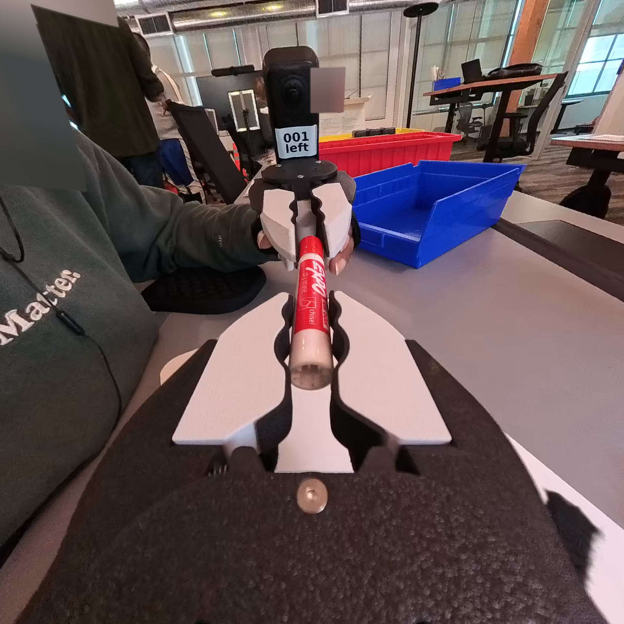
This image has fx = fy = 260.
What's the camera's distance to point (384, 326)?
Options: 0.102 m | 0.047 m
0.102 m
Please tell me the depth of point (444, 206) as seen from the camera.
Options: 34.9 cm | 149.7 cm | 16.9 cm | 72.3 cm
34.9 cm
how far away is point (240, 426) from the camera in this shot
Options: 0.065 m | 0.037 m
0.065 m
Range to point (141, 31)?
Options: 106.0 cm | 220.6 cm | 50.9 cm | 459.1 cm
459.1 cm
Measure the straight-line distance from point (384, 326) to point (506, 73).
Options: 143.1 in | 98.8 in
143.1 in
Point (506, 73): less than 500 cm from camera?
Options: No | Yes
Yes
